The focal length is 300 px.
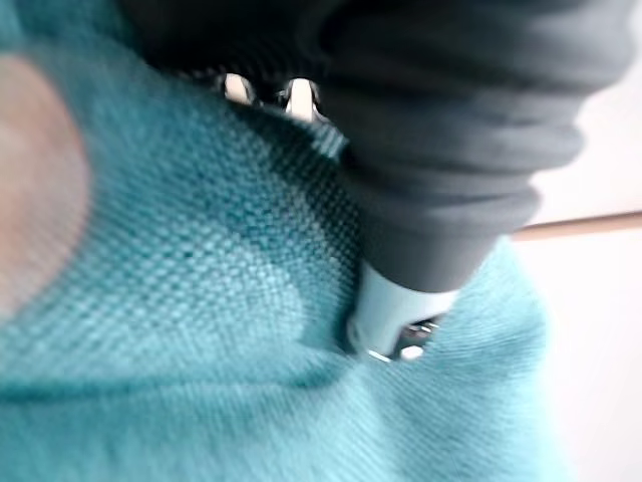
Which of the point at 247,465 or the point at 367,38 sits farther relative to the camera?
the point at 247,465

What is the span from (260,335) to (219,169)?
0.049 metres

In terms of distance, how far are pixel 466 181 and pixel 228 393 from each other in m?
0.087

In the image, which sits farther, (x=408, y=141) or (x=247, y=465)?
(x=247, y=465)

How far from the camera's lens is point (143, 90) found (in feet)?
0.272

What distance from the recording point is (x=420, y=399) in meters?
0.101

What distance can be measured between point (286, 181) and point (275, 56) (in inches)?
1.15

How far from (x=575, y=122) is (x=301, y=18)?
0.058 meters

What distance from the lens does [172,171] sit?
8.2cm

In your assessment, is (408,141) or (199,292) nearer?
(408,141)

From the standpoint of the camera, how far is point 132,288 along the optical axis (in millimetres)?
78

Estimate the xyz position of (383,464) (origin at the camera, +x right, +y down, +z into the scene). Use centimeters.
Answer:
(1.7, 6.7, 9.4)

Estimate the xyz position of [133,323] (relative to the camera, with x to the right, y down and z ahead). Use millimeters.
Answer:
(-50, 19, 78)

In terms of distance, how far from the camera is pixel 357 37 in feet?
0.188

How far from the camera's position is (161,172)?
0.082 m

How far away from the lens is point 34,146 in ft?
0.241

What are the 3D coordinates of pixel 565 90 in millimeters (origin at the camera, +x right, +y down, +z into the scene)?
(41, -27, 52)

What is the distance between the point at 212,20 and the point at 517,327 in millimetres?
115

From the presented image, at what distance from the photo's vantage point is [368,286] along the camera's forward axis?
86mm

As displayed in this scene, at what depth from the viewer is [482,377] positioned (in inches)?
3.66

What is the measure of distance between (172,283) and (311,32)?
0.068m
